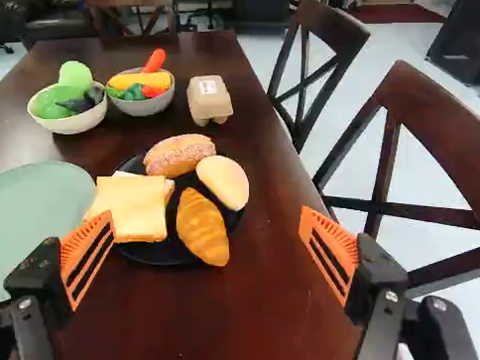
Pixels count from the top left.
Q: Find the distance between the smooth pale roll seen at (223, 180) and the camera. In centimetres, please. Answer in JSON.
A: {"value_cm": 38.5}
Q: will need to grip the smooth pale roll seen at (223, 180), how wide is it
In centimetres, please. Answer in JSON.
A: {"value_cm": 6.3}
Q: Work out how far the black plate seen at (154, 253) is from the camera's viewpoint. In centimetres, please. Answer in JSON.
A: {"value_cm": 34.8}
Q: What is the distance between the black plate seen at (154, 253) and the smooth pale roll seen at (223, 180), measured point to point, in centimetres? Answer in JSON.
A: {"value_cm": 15.2}
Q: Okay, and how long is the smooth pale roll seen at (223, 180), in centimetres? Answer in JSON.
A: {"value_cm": 10.4}
